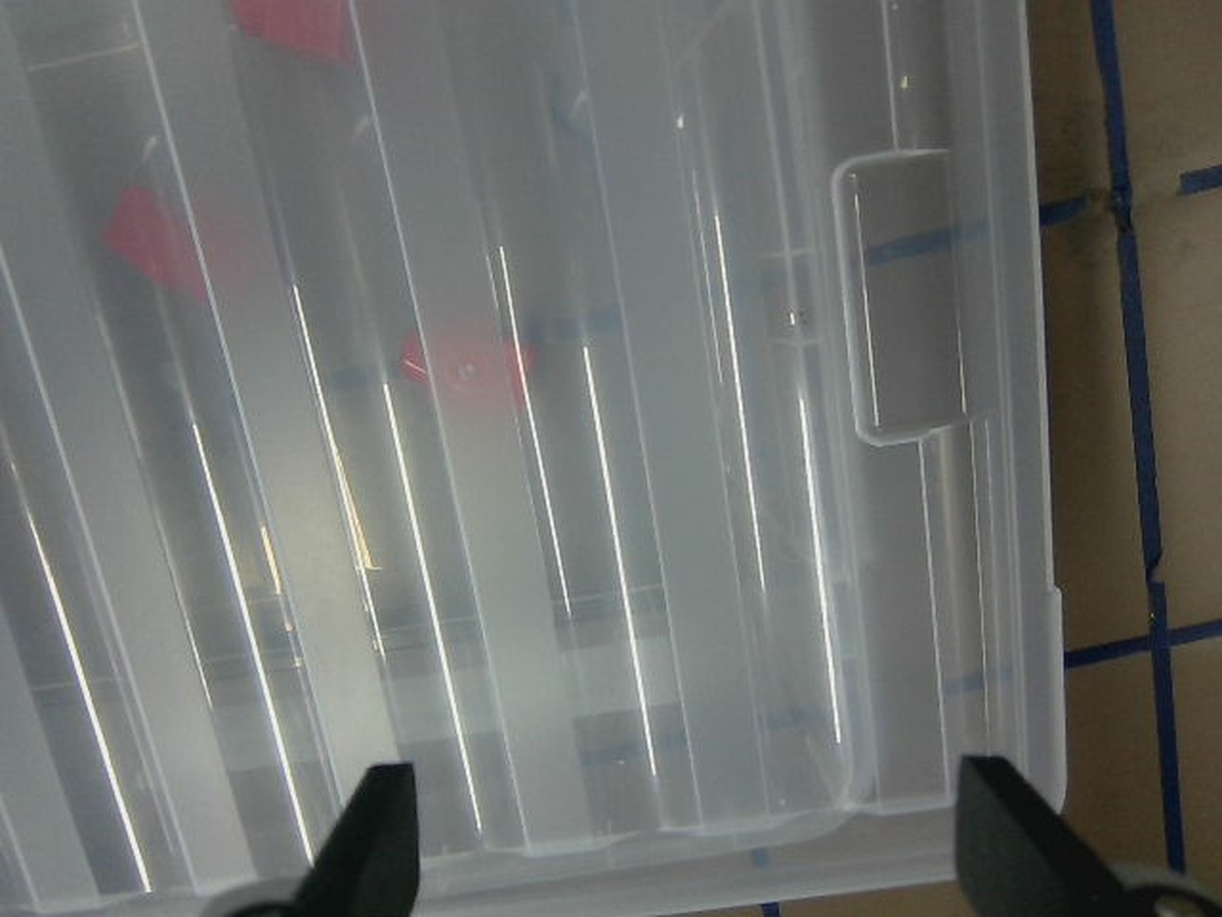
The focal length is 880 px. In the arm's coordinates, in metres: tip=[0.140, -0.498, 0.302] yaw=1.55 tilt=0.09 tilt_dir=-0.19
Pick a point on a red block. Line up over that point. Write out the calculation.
Red block: at (308, 27)
Going straight down, the gripper lands at: (658, 562)
Error right in the image ≈ -0.099 m
Error up in the image ≈ 0.166 m
Image right, in the arm's axes = (cos(yaw), sin(yaw)) = (cos(1.55), sin(1.55)) = (0.021, 1.000)
Image up, in the arm's axes = (-sin(yaw), cos(yaw)) = (-1.000, 0.021)
Move = error right · image right + error up · image up = -0.099 · (0.021, 1.000) + 0.166 · (-1.000, 0.021) = (-0.168, -0.096) m
Target = tip + move = (0.140, -0.498) + (-0.168, -0.096) = (-0.028, -0.594) m
Distance to move = √((-0.168)² + (-0.096)²) = 0.193 m
Lined up to begin with (within 0.02 m)? 0.193 ≥ 0.02, so no
